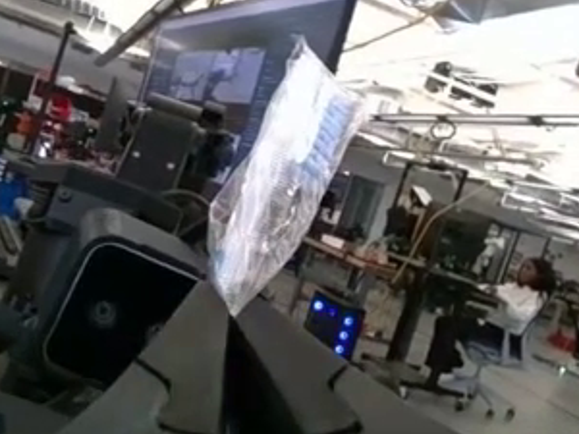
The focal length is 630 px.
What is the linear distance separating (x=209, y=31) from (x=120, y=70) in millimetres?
3809

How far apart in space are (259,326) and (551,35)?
5260 mm

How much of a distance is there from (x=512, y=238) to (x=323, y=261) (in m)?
1.518

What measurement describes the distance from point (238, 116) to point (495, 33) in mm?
4277

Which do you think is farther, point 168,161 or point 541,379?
point 541,379

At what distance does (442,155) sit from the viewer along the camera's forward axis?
18.555 feet

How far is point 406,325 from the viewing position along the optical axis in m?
5.338

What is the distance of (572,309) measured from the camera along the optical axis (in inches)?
223.25

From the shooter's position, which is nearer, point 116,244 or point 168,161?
point 116,244

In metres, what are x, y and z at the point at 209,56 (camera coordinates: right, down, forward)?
(-0.163, -0.323, 1.251)

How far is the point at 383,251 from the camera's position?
5.411 meters

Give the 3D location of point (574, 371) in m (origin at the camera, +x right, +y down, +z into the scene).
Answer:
(2.257, 1.250, 5.658)

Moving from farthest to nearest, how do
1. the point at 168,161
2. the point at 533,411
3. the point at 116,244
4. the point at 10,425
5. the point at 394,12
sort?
1. the point at 533,411
2. the point at 394,12
3. the point at 168,161
4. the point at 116,244
5. the point at 10,425

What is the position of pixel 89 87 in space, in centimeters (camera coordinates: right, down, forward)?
(-157.5, -102.7, 474.9)

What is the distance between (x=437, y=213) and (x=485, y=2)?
5.354 ft

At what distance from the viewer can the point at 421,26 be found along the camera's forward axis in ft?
16.830

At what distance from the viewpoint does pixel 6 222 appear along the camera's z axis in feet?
4.457

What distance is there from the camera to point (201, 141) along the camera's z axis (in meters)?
0.431

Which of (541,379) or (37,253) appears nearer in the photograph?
(37,253)

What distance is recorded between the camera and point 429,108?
218.12 inches

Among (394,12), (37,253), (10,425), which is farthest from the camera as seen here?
(394,12)

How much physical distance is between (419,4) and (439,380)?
2811 millimetres

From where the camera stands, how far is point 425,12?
464.2cm
